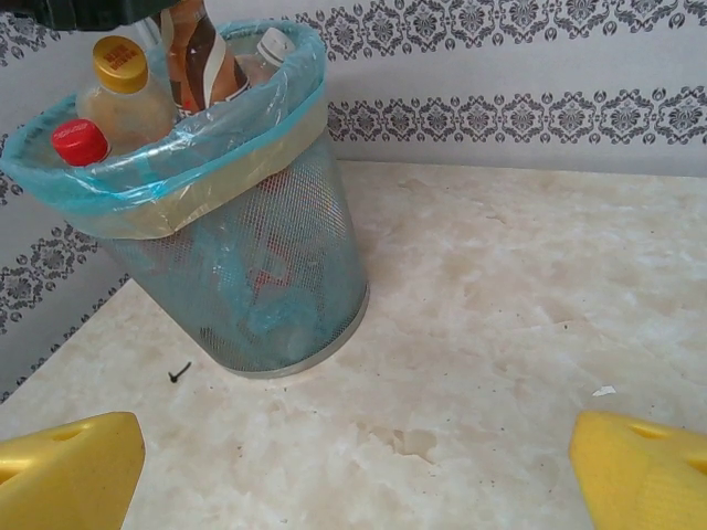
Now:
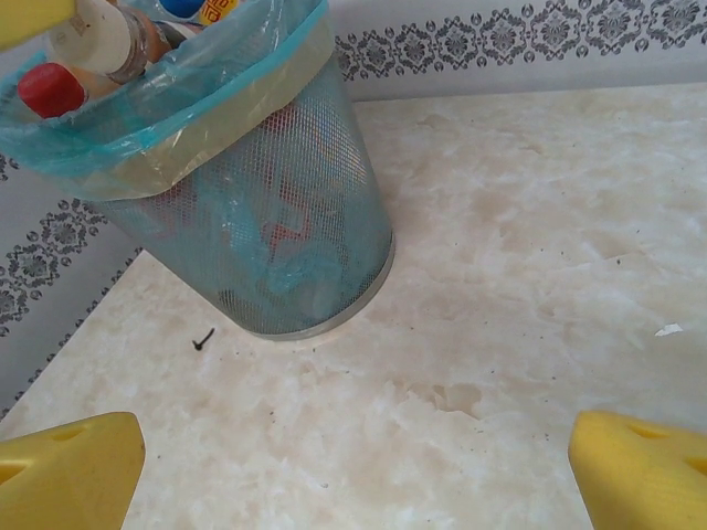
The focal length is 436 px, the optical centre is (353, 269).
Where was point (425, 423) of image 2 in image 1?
[383, 465]
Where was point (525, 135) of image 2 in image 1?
[493, 205]
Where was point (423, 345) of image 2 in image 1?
[387, 391]
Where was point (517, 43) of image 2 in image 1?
[490, 125]
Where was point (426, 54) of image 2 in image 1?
[410, 126]
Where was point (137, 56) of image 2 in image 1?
[158, 122]
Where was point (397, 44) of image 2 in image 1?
[384, 114]
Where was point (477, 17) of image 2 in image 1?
[456, 99]
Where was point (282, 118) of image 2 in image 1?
[276, 181]
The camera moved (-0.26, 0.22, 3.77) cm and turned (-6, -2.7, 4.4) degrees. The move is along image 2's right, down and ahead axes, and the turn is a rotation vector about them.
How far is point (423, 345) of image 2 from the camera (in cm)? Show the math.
Same point in image 1: (387, 391)
Lens distortion: small
Without the rotation = (387, 391) rotated by (6, 2.7, -4.4) degrees = (414, 340)
Disparity in x = 414 - 423 = -9 px, too small to triangulate
Depth: about 39.4 cm
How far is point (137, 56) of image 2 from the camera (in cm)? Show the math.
Same point in image 1: (158, 122)
Lens distortion: small
Without the rotation = (158, 122) rotated by (6, 2.7, -4.4) degrees = (162, 88)
Disparity in y = 88 - 56 = 32 px
Pixels from centre = 88 - 269 = -181 px
Depth = (focal length * move down - pixels from centre * move ahead) / disparity = (436 * 0.22 - (-181) * 3.77) / 32 = (95.92 - (-682.37)) / 32 = 778.29 / 32 = 24.3 cm
